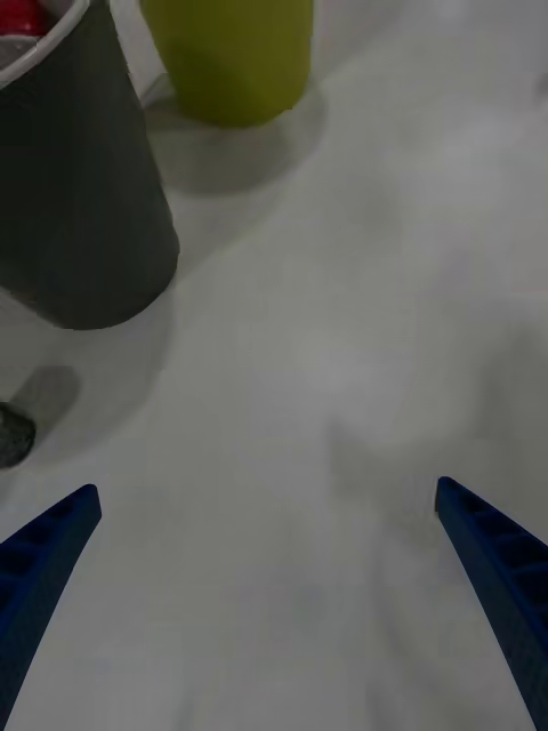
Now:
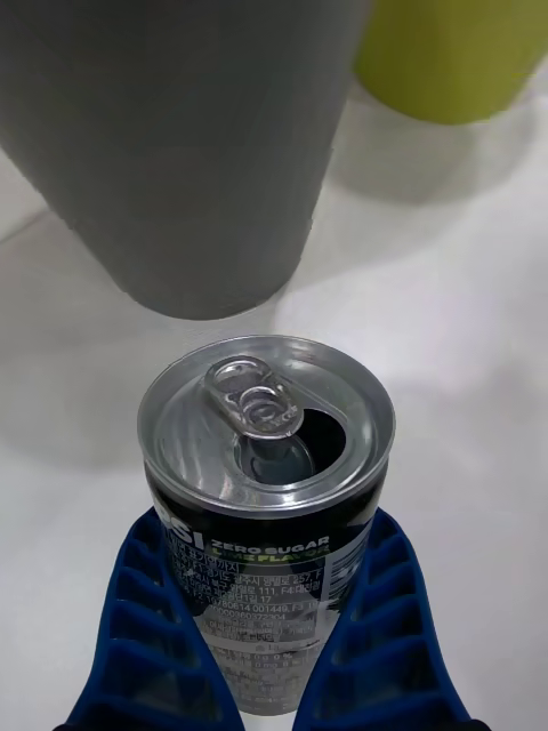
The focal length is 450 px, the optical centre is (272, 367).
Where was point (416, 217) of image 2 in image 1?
[255, 198]
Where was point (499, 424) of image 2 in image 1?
[355, 319]
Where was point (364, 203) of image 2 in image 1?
[215, 201]
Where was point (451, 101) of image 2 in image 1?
[253, 107]
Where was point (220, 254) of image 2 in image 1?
[102, 263]
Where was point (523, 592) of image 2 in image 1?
[402, 424]
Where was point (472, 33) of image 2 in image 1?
[239, 59]
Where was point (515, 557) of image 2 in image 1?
[390, 404]
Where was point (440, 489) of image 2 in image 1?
[324, 377]
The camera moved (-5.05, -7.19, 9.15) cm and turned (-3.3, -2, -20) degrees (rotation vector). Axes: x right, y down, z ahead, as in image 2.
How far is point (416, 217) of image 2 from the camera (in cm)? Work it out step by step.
Match in image 1: (255, 198)
Lens distortion: small
Corrected for the turn = (255, 198) rotated by (3.3, 2, 20) degrees = (335, 175)
Shift in x = 335 - 416 = -81 px
Pixels from centre = 335 - 272 = 63 px
Depth = (focal length * move right - pixels from centre * move ahead) / shift = (450 * (-5.05) - 63 * 9.15) / (-81) = (-2272.5 - 576.45) / (-81) = -2848.95 / (-81) = 35.2 cm
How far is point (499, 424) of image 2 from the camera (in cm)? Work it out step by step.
Match in image 1: (355, 319)
Lens distortion: small
Corrected for the turn = (355, 319) rotated by (3.3, 2, 20) degrees = (388, 327)
Shift in x = 388 - 499 = -111 px
Pixels from centre = 388 - 272 = 116 px
Depth = (focal length * move right - pixels from centre * move ahead) / shift = (450 * (-5.05) - 116 * 9.15) / (-111) = (-2272.5 - 1061.4) / (-111) = -3333.9 / (-111) = 30.0 cm
